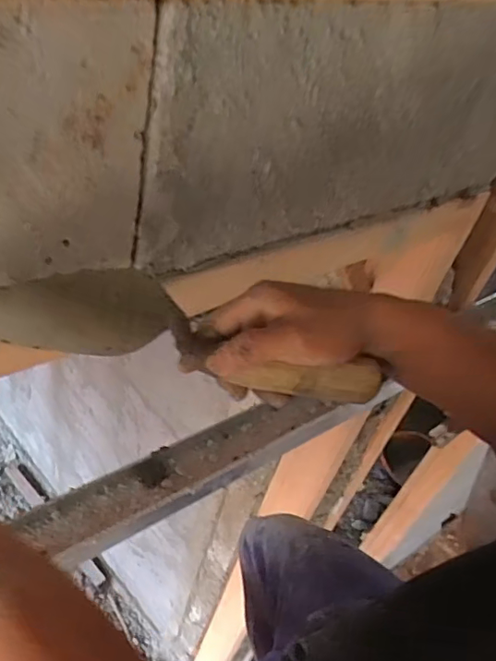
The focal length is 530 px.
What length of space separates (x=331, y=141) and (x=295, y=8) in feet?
0.440

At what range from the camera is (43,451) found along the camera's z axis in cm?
255.2

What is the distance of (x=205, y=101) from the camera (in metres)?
0.432

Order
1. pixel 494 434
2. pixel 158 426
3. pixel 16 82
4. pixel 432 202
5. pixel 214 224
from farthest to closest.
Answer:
pixel 158 426 > pixel 432 202 > pixel 214 224 > pixel 494 434 > pixel 16 82

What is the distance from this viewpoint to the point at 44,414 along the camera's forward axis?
239.4cm

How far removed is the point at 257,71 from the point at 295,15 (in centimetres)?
4.3

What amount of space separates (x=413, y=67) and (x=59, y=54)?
366 mm

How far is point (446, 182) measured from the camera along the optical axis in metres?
0.800

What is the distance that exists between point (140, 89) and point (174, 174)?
0.223ft

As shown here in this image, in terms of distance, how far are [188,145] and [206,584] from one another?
1.625m

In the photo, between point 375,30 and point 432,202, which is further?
point 432,202

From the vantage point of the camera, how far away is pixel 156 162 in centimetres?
43.7

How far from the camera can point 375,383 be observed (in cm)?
39.1

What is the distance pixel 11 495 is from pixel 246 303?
2610mm

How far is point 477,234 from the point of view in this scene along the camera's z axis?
0.978 metres

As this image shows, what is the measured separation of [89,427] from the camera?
2.017m

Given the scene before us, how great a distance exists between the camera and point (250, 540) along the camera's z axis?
0.726m

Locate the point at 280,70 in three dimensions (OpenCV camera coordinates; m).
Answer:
(0.015, -0.191, 0.478)

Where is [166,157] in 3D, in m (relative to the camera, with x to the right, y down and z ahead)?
(-0.068, -0.125, 0.438)

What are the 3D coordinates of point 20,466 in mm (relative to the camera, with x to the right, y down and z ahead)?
(-1231, 738, 2617)

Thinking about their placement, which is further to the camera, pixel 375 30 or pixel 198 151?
pixel 375 30

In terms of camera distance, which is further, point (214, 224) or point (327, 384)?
point (214, 224)

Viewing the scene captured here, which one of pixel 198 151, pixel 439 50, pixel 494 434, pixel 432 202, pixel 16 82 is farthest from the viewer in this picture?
pixel 432 202
